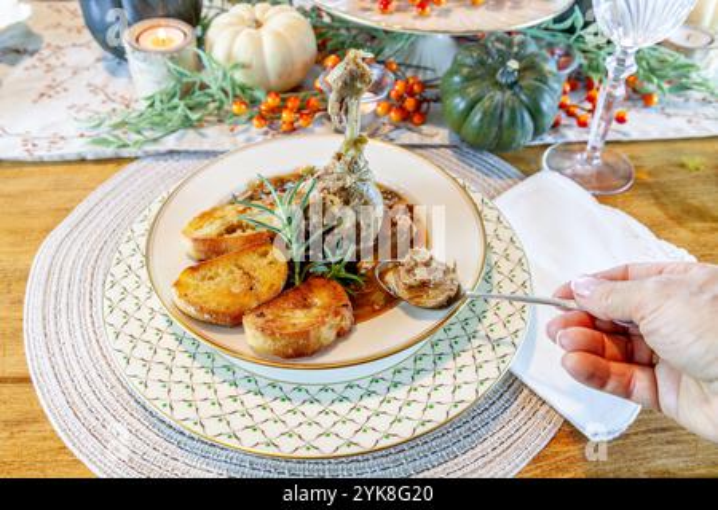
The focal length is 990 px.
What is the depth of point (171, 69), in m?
0.874
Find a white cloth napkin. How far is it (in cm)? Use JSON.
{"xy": [567, 257], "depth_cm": 73.3}
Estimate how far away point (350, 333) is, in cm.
63.5
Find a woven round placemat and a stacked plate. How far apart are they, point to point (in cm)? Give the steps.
Woven round placemat: pixel (168, 445), depth ~ 62.0 cm
Stacked plate: pixel (340, 378), depth ~ 63.0 cm
Difference across the image ~ 11.5 cm
Depth difference = 63.0 - 62.0 = 1.0 cm
Total distance = sqrt(difference across the image**2 + depth difference**2) = sqrt(11.5**2 + 1.0**2) = 11.5 cm
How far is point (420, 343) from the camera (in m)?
0.643
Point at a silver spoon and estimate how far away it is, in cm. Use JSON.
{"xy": [495, 295], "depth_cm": 63.4}
